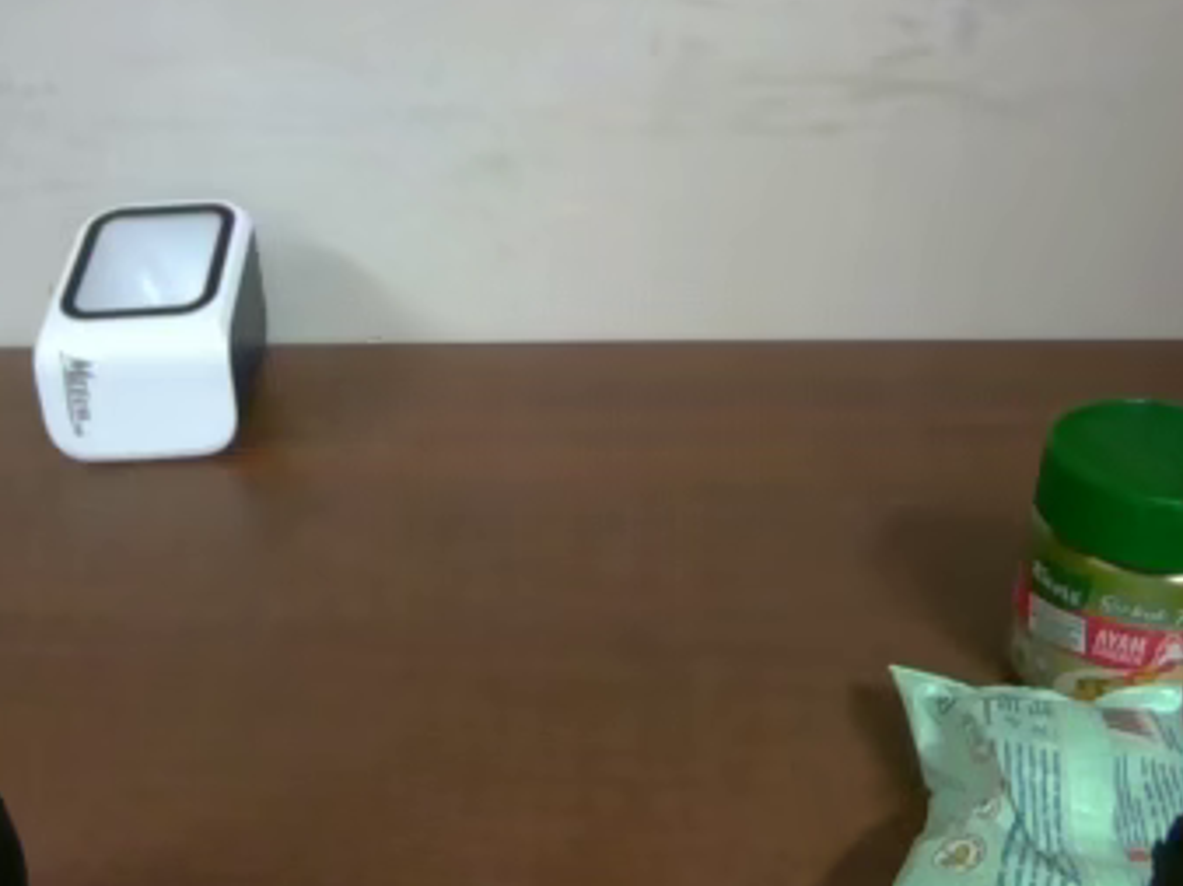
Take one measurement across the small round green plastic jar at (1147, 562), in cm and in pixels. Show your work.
Real span ≈ 8.5 cm
Opposite edges: (1121, 685), (1182, 408)
Span in pixels = √((1182 - 1121)² + (685 - 408)²) = 284 px
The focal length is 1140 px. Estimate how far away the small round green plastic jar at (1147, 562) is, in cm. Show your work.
Distance from the camera = focal length × real span / span in pixels = 1140 × 8.5 / 284 = 34.1 cm
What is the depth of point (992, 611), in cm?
40.3
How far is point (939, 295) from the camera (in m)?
0.60
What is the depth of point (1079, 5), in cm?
51.9
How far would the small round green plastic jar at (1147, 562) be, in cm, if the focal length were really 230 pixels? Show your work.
Distance from the camera = focal length × real span / span in pixels = 230 × 8.5 / 284 = 6.9 cm
